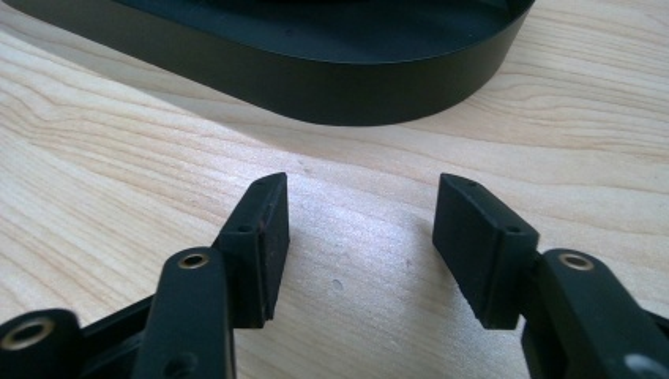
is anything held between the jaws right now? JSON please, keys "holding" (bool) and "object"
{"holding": false, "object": null}
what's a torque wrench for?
It tightens a bolt or nut to a set torque so it isn't too loose or too tight.
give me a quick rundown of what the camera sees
Two black gripper fingers reach in from the bottom corners with an open gap between them. Beyond them, part of a black item with a rounded rim and a raised wall sits at the top of the frame. Everything is over a pale wooden surface with some glare on it.
How far from the camera would you say the black oval tray at (332, 78) is? (in metres)
0.111
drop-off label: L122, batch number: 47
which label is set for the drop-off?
The drop-off label is L122.
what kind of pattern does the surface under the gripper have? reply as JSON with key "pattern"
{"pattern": "light wood grain"}
